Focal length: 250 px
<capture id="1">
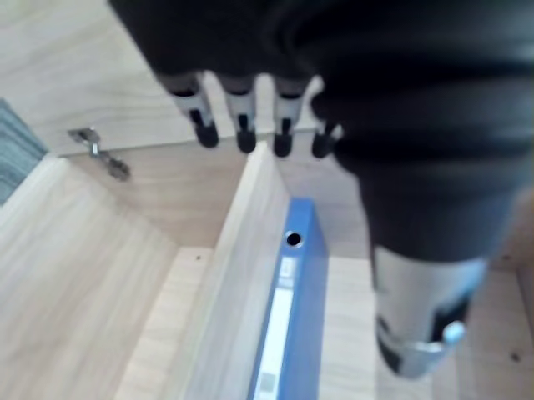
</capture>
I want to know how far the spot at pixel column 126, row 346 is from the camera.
531 mm
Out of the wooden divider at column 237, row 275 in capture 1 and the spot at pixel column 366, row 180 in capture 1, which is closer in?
the spot at pixel column 366, row 180 in capture 1
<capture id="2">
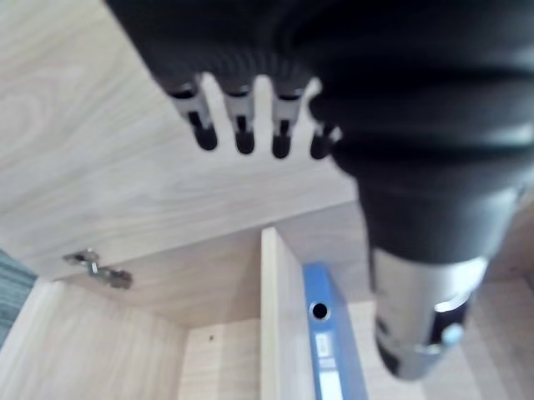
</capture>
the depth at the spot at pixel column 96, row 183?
255 mm
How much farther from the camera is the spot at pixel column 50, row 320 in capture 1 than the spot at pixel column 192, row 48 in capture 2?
334 mm
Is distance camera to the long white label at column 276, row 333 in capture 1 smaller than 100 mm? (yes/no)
no
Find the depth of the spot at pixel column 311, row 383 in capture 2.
295 mm
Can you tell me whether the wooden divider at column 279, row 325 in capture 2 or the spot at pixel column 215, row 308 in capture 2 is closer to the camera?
the wooden divider at column 279, row 325 in capture 2
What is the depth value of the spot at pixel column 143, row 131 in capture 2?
213 mm
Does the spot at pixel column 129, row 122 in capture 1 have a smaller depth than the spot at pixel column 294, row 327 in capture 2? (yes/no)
no
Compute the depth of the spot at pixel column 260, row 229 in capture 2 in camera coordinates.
307 mm
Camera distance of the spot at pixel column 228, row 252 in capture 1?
229 mm
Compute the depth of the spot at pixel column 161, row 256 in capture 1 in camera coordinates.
623 mm
